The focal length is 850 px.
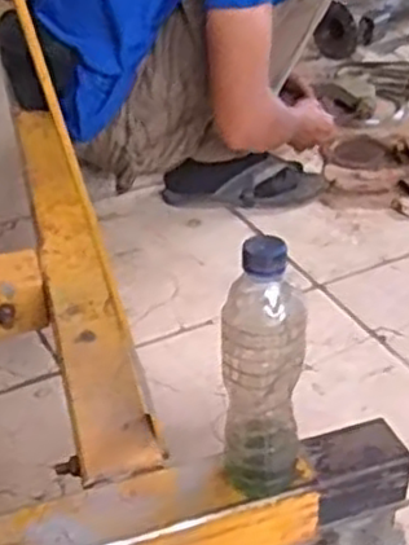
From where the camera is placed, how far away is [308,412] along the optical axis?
3.456 ft

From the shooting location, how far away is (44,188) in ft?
3.876

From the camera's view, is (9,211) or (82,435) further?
(9,211)

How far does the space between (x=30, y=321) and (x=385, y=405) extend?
1.457ft

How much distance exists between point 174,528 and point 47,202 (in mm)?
570

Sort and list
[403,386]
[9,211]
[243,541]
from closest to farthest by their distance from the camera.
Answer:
[243,541] < [403,386] < [9,211]

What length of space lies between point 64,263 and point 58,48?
39.2 cm

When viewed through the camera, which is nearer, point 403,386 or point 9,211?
point 403,386

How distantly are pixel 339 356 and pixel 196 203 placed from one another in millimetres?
443

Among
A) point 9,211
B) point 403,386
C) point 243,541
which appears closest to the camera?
point 243,541

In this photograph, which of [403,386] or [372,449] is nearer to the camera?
[372,449]

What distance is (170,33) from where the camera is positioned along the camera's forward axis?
126.0 cm

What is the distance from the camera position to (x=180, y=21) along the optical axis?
1.254 m

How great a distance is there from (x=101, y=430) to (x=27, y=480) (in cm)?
20.8

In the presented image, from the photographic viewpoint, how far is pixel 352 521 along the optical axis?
77.4 cm

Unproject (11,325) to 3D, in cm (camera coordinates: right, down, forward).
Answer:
(-22.5, 6.3, 100.3)

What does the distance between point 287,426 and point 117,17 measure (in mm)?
761

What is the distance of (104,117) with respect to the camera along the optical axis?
4.298 feet

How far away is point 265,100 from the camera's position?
1.249m

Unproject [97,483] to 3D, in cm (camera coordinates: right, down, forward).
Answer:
(-9.4, 18.4, 73.0)

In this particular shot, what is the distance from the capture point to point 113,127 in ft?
4.377

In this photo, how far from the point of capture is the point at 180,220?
4.697 feet

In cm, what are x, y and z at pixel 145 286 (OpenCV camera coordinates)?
(-8.5, 2.3, 125.0)
